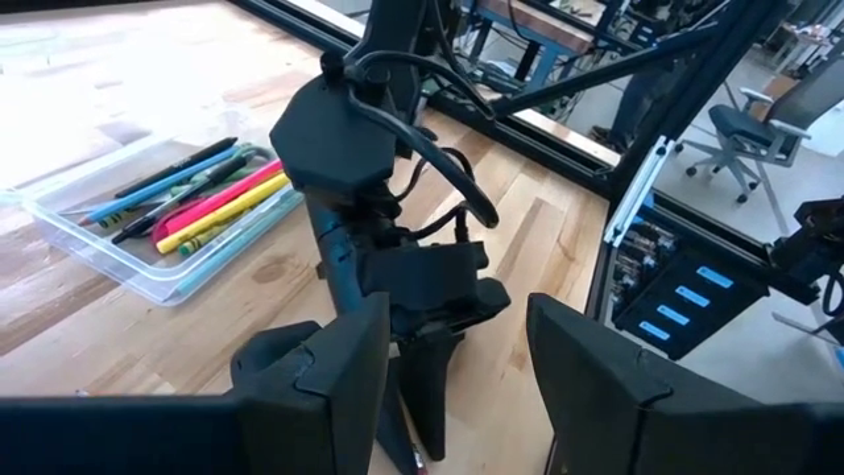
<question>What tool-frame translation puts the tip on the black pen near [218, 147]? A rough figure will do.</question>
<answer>left 8 inches, up 0 inches and forward 13 inches</answer>
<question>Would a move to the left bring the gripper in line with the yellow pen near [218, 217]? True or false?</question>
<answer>true</answer>
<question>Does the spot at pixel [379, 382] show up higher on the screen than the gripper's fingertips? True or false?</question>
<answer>false</answer>
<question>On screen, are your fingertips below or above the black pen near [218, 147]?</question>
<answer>below</answer>
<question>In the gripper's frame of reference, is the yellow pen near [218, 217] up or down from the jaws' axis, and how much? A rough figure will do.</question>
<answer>down 2 inches</answer>
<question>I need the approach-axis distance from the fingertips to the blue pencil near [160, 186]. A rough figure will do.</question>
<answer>10 inches</answer>
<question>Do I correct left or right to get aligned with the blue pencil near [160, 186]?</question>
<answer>left</answer>
